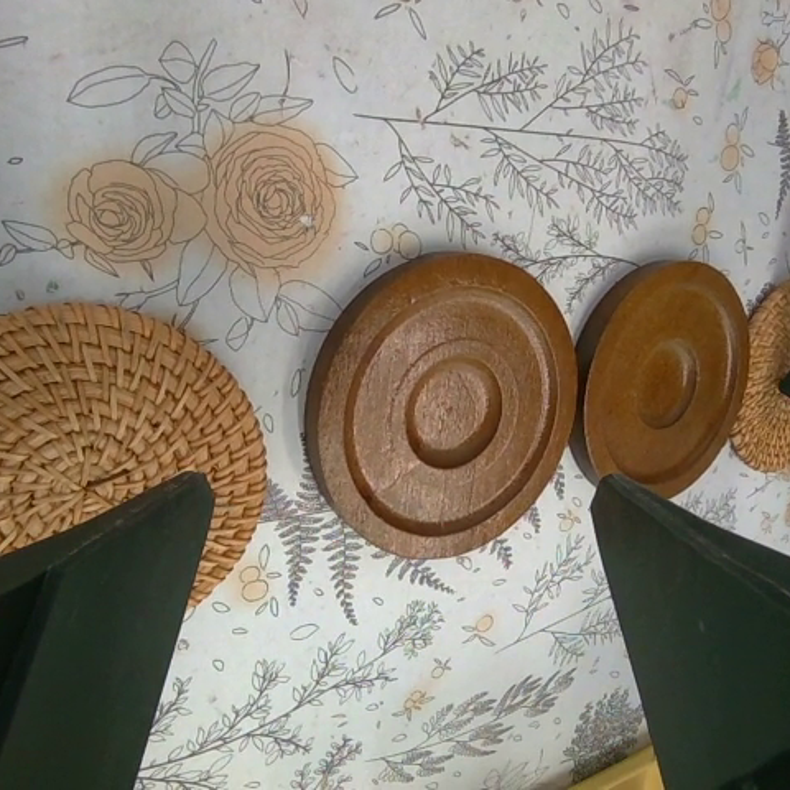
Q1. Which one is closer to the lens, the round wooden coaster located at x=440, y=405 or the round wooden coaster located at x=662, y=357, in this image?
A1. The round wooden coaster located at x=440, y=405 is closest.

